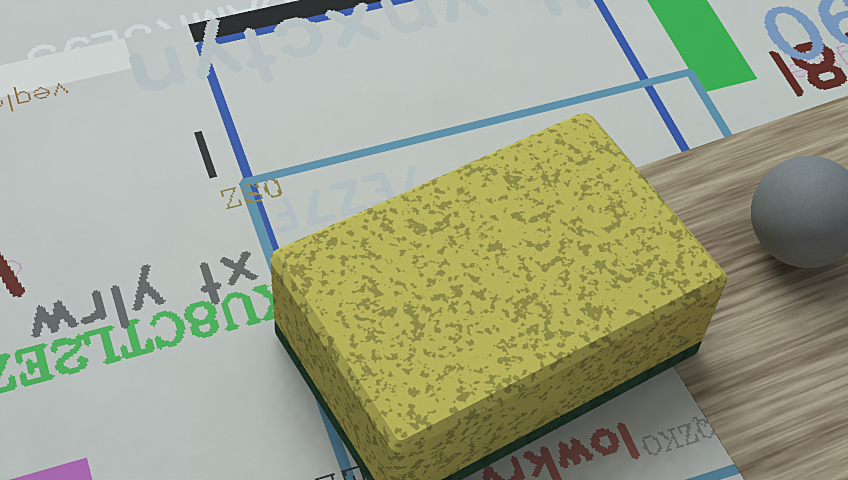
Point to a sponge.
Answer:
(492,304)

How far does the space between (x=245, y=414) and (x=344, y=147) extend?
92 mm

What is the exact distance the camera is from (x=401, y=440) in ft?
1.065

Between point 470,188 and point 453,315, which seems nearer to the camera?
point 453,315

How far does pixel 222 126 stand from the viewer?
0.423 m

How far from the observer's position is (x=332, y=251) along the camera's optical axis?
1.159 feet

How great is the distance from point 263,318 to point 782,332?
143 mm

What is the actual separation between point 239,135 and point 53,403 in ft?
0.328

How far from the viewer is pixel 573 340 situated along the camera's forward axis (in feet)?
1.123

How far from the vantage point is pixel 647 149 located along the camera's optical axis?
1.398ft

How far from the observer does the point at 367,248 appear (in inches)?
13.96

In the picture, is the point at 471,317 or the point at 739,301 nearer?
the point at 471,317

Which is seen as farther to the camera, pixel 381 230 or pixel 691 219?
pixel 691 219

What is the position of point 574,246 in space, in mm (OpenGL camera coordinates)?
(38, -2, -358)

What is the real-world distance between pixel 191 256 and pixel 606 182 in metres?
0.117

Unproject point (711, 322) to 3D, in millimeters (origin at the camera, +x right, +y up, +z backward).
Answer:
(79, -23, -391)

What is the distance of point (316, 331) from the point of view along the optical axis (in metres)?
0.342

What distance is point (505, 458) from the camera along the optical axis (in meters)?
0.365
